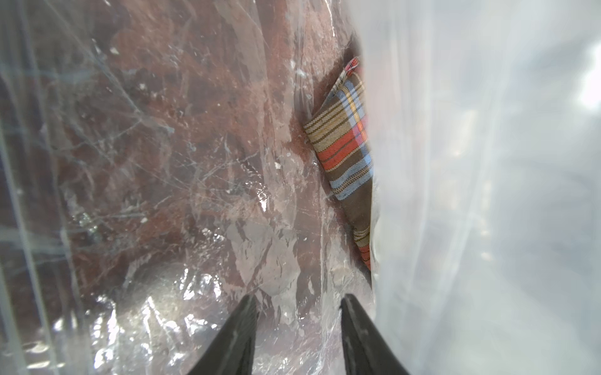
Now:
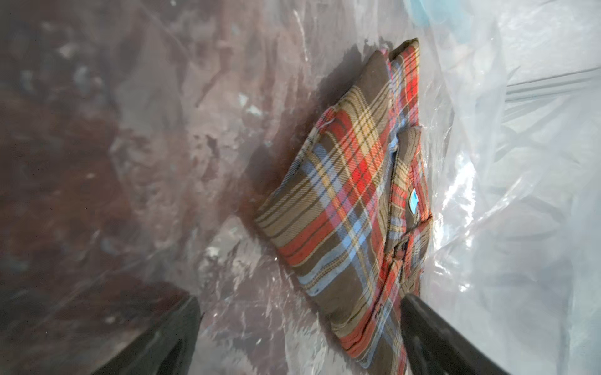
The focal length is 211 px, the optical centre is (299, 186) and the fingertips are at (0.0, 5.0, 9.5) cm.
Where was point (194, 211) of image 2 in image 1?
[267, 136]
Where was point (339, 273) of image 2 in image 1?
[362, 184]
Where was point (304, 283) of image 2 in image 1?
[335, 187]
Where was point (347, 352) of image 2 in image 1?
[366, 263]
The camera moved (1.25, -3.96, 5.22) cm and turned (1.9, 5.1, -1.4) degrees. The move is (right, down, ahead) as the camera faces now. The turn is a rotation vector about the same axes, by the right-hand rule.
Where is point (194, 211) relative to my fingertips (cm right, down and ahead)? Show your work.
Match in image 1: (267, 136)
Lens distortion: small, but non-square pixels can throw off triangulation
Depth ~ 9.6 cm
Right of the camera = (x - centre x) * depth / focal length = (194 - 299) * 9.6 / 211 = -4.8 cm
Down from the camera = (y - centre y) * depth / focal length = (211 - 186) * 9.6 / 211 = 1.1 cm
Offset = (right, down, depth) - fingertips = (-4.8, 1.1, 9.6) - (0.0, 5.0, 9.5) = (-4.8, -3.9, 0.1) cm
Is that point where the fingertips would close? no
